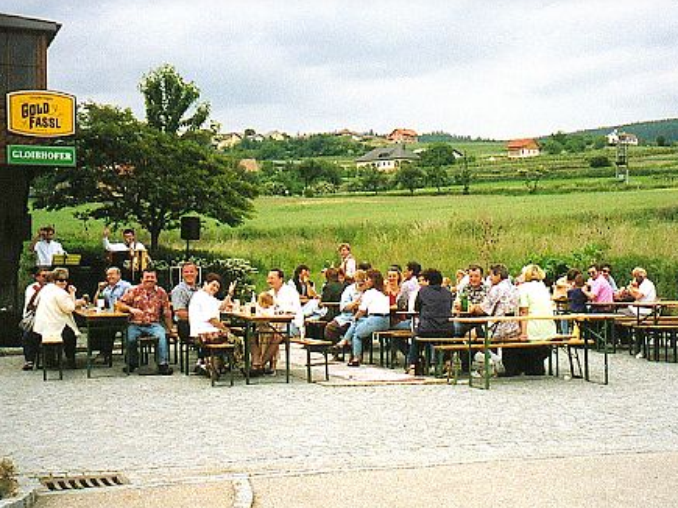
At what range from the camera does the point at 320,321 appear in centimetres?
1761

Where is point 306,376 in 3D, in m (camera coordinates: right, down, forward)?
(-0.42, 1.59, 14.71)

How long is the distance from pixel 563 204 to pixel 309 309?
61.2 ft

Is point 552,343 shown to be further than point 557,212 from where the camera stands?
No

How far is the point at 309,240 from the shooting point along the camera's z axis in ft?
108

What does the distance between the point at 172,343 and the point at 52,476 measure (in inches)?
335

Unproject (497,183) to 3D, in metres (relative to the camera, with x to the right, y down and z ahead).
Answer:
(5.47, -2.44, 39.02)

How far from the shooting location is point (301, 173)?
131ft

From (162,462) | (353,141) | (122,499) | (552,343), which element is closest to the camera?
(122,499)

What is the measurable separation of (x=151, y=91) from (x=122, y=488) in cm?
3144

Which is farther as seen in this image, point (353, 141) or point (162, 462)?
point (353, 141)

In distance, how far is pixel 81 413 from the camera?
1143 centimetres

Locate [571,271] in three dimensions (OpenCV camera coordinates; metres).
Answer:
(4.11, 0.32, 19.98)

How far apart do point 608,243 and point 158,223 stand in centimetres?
1168

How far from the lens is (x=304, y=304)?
18.2 meters

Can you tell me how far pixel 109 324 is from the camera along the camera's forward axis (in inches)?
599

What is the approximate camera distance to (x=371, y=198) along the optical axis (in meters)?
37.8

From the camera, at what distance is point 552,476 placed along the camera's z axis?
26.3 ft

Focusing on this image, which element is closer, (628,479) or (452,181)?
(628,479)

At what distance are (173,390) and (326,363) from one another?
2.03 m

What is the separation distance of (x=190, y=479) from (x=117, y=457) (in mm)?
1287

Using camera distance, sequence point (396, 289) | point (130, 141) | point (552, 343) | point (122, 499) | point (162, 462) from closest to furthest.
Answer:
point (122, 499) < point (162, 462) < point (552, 343) < point (396, 289) < point (130, 141)

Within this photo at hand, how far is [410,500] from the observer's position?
23.8 ft
